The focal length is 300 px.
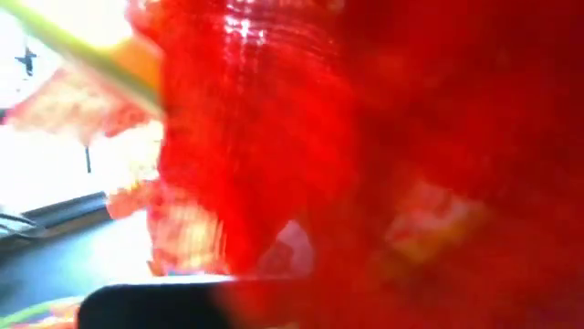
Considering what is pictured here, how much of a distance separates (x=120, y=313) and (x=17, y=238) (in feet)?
2.122

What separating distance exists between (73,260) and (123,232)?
9.7 cm

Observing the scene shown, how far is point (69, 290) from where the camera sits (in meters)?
0.420

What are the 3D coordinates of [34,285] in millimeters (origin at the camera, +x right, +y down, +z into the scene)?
(-377, 172, 420)

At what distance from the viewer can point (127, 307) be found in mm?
35

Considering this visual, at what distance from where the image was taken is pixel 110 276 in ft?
1.488

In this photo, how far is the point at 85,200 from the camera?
0.619 meters

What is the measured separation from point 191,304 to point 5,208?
2.293 feet

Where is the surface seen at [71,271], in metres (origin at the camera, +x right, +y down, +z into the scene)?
(-0.350, 0.164, 0.453)

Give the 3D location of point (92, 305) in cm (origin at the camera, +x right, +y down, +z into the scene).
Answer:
(-2.5, 1.7, 3.5)

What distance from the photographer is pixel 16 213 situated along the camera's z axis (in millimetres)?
521

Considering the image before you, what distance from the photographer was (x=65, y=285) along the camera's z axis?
42.7 centimetres

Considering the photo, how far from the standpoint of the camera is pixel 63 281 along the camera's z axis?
0.432m

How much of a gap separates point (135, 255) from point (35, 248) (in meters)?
0.162

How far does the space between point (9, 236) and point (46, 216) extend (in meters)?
0.063

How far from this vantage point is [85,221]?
577mm

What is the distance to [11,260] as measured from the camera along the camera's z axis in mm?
459
